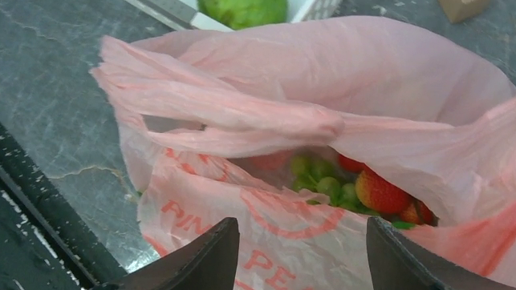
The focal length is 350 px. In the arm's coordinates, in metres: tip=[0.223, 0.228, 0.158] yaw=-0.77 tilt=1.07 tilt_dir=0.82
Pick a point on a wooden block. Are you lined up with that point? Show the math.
Wooden block: pixel (469, 8)
Going straight down, the gripper lands at: (306, 231)
Gap right in the picture ≈ 0.142 m
Gap up in the picture ≈ 0.196 m
Picture right, in the arm's axes = (cos(yaw), sin(yaw)) = (cos(-0.77), sin(-0.77)) = (0.718, -0.696)
Picture up, in the arm's axes = (-sin(yaw), cos(yaw)) = (0.696, 0.718)
Move = gap right * picture right + gap up * picture up = 0.142 * (0.718, -0.696) + 0.196 * (0.696, 0.718) = (0.238, 0.042) m
Goal = tip + move = (0.223, 0.228) + (0.238, 0.042) = (0.461, 0.270) m
Distance to move = sqrt(0.238^2 + 0.042^2) = 0.242 m
Lined up (within 0.02 m)? 0.242 >= 0.02, so no
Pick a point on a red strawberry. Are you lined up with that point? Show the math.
Red strawberry: pixel (381, 196)
Going straight down, the gripper lands at: (306, 231)
Gap right in the picture ≈ 0.053 m
Gap up in the picture ≈ 0.025 m
Picture right, in the arm's axes = (cos(yaw), sin(yaw)) = (cos(-0.77), sin(-0.77)) = (0.718, -0.696)
Picture up, in the arm's axes = (-sin(yaw), cos(yaw)) = (0.696, 0.718)
Move = gap right * picture right + gap up * picture up = 0.053 * (0.718, -0.696) + 0.025 * (0.696, 0.718) = (0.055, -0.019) m
Goal = tip + move = (0.223, 0.228) + (0.055, -0.019) = (0.278, 0.209) m
Distance to move = sqrt(0.055^2 + (-0.019)^2) = 0.058 m
Lined up (within 0.02 m)? 0.058 >= 0.02, so no
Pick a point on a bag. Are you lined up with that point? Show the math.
Bag: pixel (358, 86)
Going straight down, the gripper lands at: (306, 231)
Gap right in the picture ≈ 0.031 m
Gap up in the picture ≈ 0.083 m
Picture right, in the arm's axes = (cos(yaw), sin(yaw)) = (cos(-0.77), sin(-0.77)) = (0.718, -0.696)
Picture up, in the arm's axes = (-sin(yaw), cos(yaw)) = (0.696, 0.718)
Move = gap right * picture right + gap up * picture up = 0.031 * (0.718, -0.696) + 0.083 * (0.696, 0.718) = (0.080, 0.038) m
Goal = tip + move = (0.223, 0.228) + (0.080, 0.038) = (0.303, 0.266) m
Distance to move = sqrt(0.080^2 + 0.038^2) = 0.089 m
Lined up (within 0.02 m)? 0.089 >= 0.02, so no
